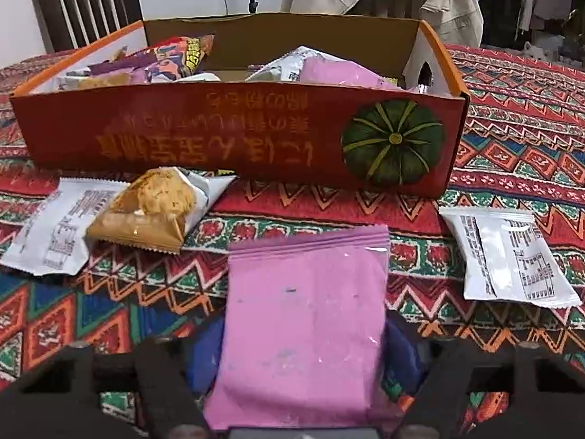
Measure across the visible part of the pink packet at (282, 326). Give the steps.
Actual size ≈ 5.3 cm
Endpoints: (225, 325), (383, 329)
Size in the image = √((383 − 225)² + (329 − 325)²) = 158 px
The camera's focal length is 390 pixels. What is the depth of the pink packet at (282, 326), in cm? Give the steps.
Depth = focal length × actual size / size in the image = 390 × 5.3 / 158 = 13.1 cm
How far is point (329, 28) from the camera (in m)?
0.375
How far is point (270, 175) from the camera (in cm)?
24.5
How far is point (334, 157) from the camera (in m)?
0.228
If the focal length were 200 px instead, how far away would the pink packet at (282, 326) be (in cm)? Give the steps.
Depth = focal length × actual size / size in the image = 200 × 5.3 / 158 = 6.7 cm
